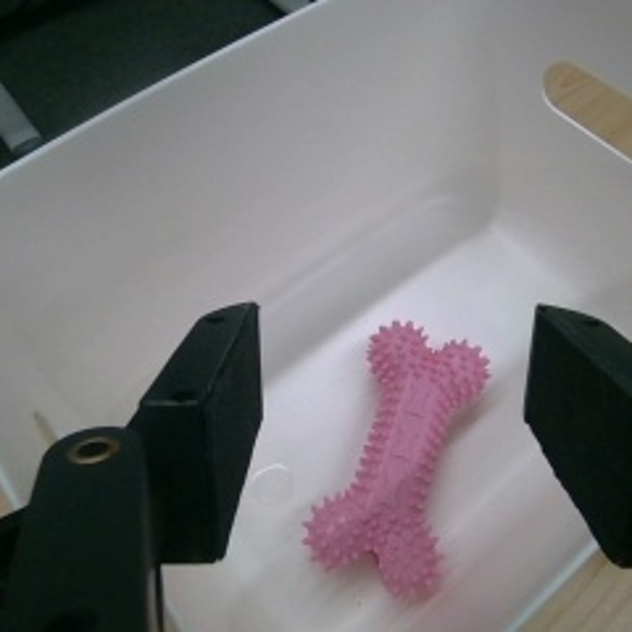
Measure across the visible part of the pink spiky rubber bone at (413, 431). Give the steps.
Real size ≈ 9.7 cm
Endpoints: (371, 554), (444, 345)
Apparent size = √((444 - 371)² + (554 - 345)²) = 221 px
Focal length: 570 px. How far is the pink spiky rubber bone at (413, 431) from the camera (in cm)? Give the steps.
Depth = focal length · real size / apparent size = 570 · 9.7 / 221 = 25.0 cm
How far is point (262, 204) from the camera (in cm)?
25.8
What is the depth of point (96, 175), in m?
0.190
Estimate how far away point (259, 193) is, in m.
0.252
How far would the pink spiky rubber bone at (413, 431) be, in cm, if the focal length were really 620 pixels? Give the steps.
Depth = focal length · real size / apparent size = 620 · 9.7 / 221 = 27.2 cm
